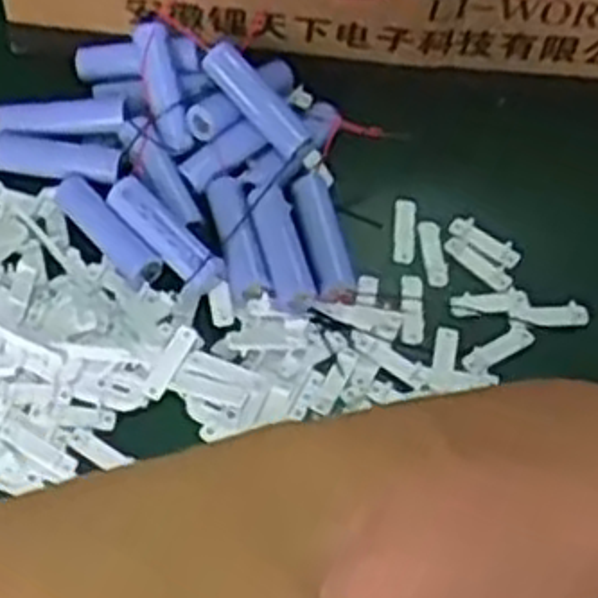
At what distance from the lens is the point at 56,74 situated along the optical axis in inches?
24.08

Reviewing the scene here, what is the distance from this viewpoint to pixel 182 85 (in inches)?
22.82

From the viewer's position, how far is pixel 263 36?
0.58 m

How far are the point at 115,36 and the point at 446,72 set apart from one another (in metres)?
0.17

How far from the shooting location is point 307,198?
0.55 m

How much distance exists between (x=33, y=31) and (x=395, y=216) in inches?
8.18

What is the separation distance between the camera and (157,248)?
0.53 metres

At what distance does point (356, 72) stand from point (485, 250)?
116 millimetres

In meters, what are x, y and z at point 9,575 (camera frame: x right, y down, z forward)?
(-0.046, 0.044, 0.180)

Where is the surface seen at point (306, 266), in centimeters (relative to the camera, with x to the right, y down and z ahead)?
(0.3, -1.4, 52.3)

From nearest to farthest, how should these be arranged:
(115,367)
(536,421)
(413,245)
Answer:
(536,421)
(115,367)
(413,245)

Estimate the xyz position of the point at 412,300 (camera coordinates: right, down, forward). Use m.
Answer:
(0.052, 0.001, 0.533)

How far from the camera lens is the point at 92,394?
0.50 meters

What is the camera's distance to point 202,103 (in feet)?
1.83

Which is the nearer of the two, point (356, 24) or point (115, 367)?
point (115, 367)

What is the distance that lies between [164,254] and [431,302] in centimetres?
12.6

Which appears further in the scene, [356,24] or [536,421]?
[356,24]

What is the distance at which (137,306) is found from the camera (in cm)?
52.2

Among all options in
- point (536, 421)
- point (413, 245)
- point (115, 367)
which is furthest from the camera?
point (413, 245)

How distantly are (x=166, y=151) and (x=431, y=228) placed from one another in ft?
0.44

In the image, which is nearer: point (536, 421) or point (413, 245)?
point (536, 421)

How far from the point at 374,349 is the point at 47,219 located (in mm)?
167

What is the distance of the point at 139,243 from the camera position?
52.8 centimetres
